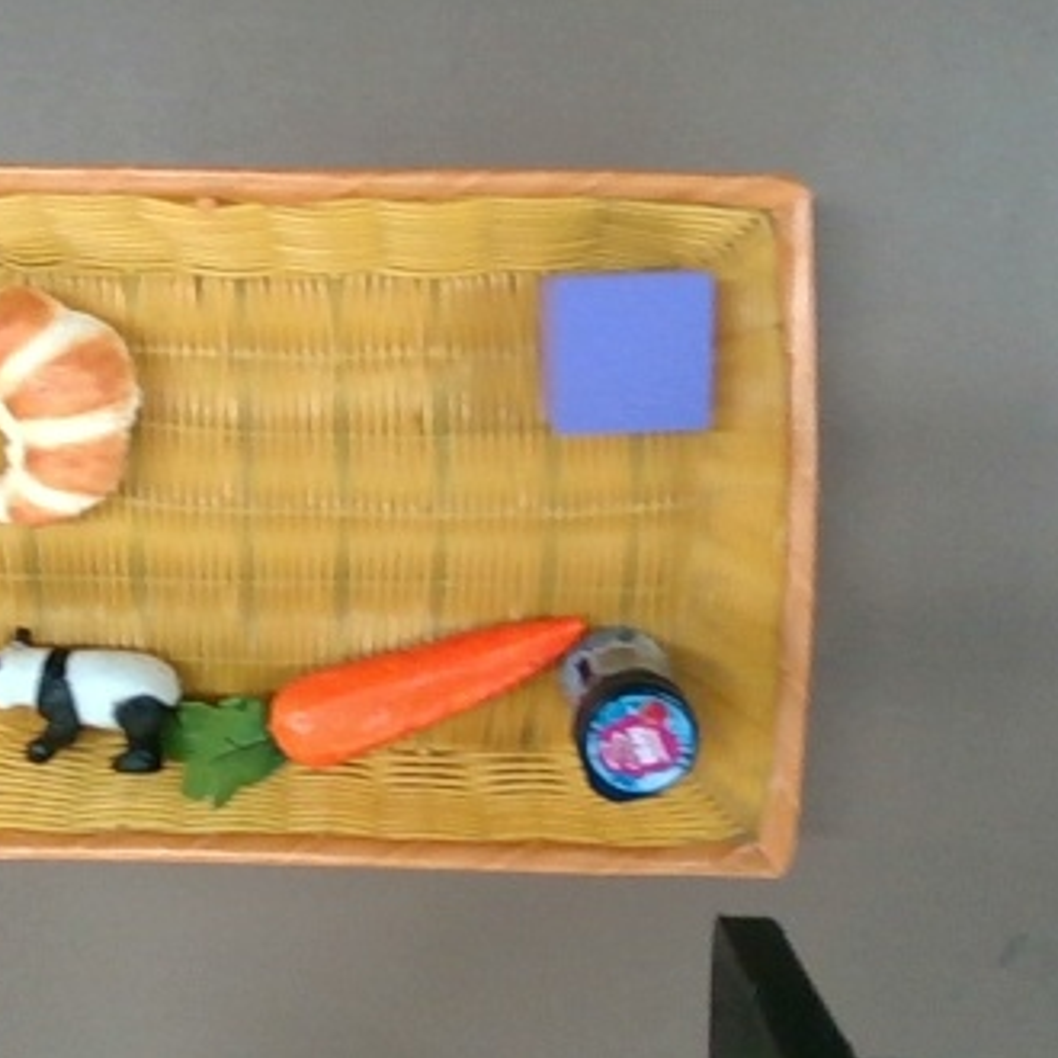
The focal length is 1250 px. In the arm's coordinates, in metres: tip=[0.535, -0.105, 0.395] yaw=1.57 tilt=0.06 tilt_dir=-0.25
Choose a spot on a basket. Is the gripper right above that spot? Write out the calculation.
Basket: at (354, 482)
Spot straight below the gripper: (414, 531)
Gap right in the image ~ -0.026 m
Gap up in the image ~ 0.023 m
Image right, in the arm's axes = (cos(yaw), sin(yaw)) = (cos(1.57), sin(1.57)) = (0.001, 1.000)
Image up, in the arm's axes = (-sin(yaw), cos(yaw)) = (-1.000, 0.001)
Move = gap right * image right + gap up * image up = -0.026 * (0.001, 1.000) + 0.023 * (-1.000, 0.001) = (-0.023, -0.026) m
Target = tip + move = (0.535, -0.105) + (-0.023, -0.026) = (0.512, -0.131) m
Distance to move = sqrt((-0.023)**2 + (-0.026)**2) = 0.035 m
Lined up (within 0.02 m)? 0.035 >= 0.02, so no
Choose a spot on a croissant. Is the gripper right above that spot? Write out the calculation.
Croissant: at (52, 370)
Spot straight below the gripper: (414, 531)
Gap right in the image ~ -0.142 m
Gap up in the image ~ 0.076 m
Image right, in the arm's axes = (cos(yaw), sin(yaw)) = (cos(1.57), sin(1.57)) = (0.001, 1.000)
Image up, in the arm's axes = (-sin(yaw), cos(yaw)) = (-1.000, 0.001)
Move = gap right * image right + gap up * image up = -0.142 * (0.001, 1.000) + 0.076 * (-1.000, 0.001) = (-0.076, -0.142) m
Target = tip + move = (0.535, -0.105) + (-0.076, -0.142) = (0.459, -0.247) m
Distance to move = sqrt((-0.076)**2 + (-0.142)**2) = 0.161 m
Lined up (within 0.02 m)? 0.161 >= 0.02, so no
